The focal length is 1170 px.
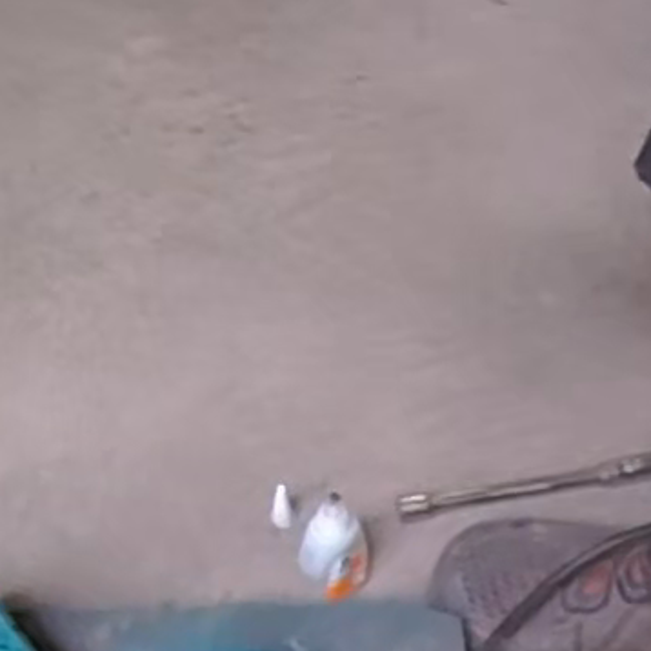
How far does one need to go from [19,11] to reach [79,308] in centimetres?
42.9

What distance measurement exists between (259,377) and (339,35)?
434 mm

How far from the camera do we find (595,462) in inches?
29.97

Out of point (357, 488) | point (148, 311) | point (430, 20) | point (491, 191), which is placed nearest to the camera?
point (357, 488)

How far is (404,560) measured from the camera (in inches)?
27.94

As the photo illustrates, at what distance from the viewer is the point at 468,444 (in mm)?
779

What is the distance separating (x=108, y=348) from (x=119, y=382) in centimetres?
3.6

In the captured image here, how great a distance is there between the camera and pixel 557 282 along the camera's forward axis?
2.924 ft

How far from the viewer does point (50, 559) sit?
725mm

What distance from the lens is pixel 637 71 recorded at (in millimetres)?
997

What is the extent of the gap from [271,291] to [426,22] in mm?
368

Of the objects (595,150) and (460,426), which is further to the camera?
(595,150)

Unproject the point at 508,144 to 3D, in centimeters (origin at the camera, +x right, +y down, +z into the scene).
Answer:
(15.8, -15.5, 103.5)

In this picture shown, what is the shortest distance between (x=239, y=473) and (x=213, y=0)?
1.867ft

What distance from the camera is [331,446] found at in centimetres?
76.9

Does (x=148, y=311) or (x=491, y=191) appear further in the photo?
(x=491, y=191)

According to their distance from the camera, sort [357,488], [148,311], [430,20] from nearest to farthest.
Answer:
[357,488] < [148,311] < [430,20]

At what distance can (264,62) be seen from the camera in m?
1.077

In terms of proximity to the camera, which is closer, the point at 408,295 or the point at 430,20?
the point at 408,295

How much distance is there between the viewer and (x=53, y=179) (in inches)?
37.99

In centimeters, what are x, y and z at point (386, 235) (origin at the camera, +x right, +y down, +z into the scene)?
(4.7, -7.0, 92.6)

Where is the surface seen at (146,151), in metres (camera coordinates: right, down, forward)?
(-0.150, -0.144, 0.987)

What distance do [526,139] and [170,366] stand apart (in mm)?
405
